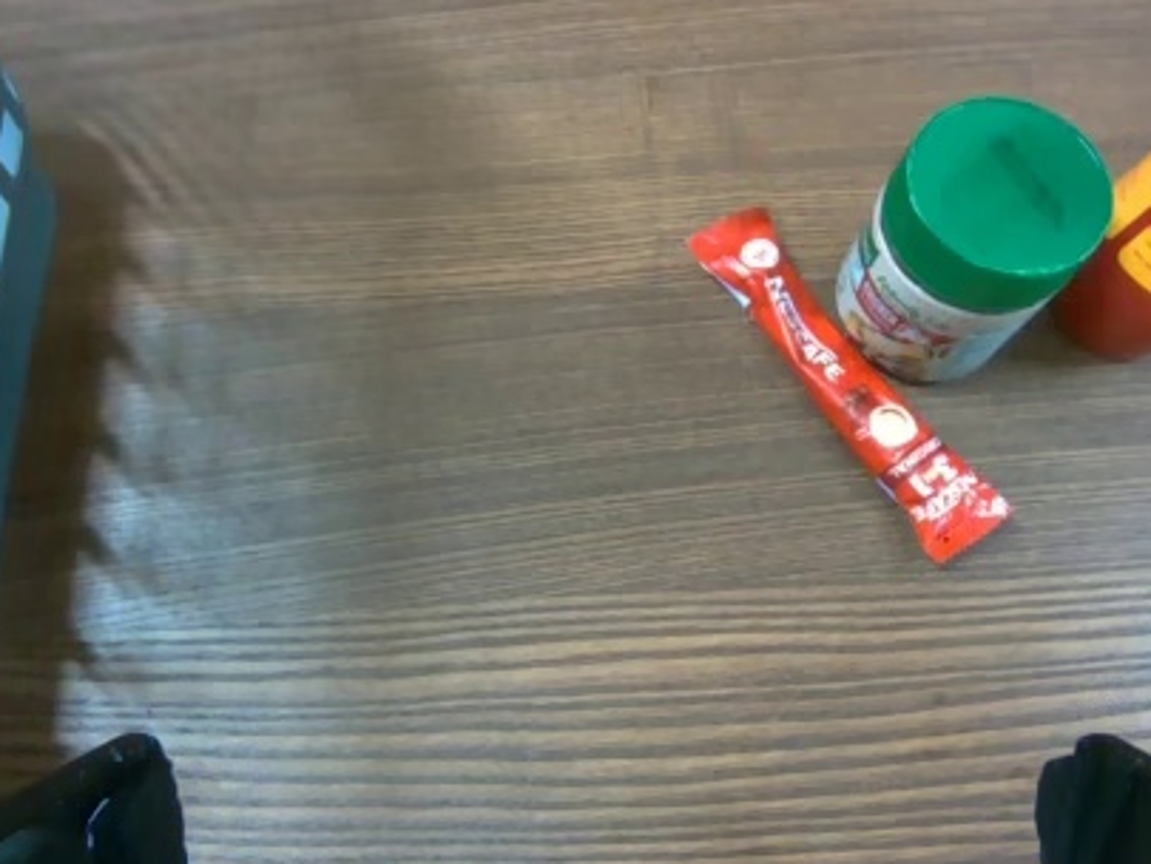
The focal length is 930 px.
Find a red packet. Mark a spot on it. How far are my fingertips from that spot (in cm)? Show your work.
Where the fingertips would meet: pixel (615, 784), depth ≈ 9.5 cm
Red packet: pixel (953, 507), depth ≈ 32.4 cm
Ahead = object depth − fingertip depth = 32.4 − 9.5 = 22.9 cm
Right of the fingertips ≈ 11.7 cm
Down from the fingertips ≈ -1.6 cm
Total distance = √(ahead² + right² + down²) = √(22.9² + 11.7² + (-1.6)²) = 25.8 cm
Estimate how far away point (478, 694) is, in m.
0.311
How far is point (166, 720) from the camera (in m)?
0.305
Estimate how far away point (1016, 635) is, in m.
0.323
